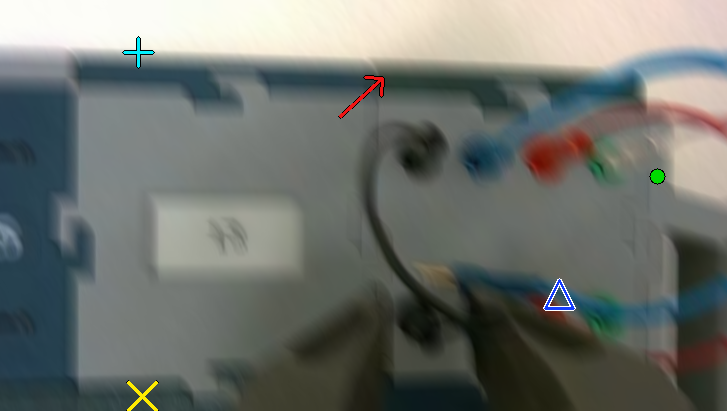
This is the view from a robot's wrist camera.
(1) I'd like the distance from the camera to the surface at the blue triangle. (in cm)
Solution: Depth: 15.1 cm.
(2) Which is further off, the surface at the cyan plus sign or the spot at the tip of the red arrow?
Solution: The surface at the cyan plus sign sits farther back.
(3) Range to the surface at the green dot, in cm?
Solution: It's roughly 16.4 cm from the lens.
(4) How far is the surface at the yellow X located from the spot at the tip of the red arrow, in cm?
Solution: Estimated: 13.5 cm.
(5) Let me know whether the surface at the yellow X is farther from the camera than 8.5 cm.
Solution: yes
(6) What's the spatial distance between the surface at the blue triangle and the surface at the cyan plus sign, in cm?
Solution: Close to 23.2 cm.
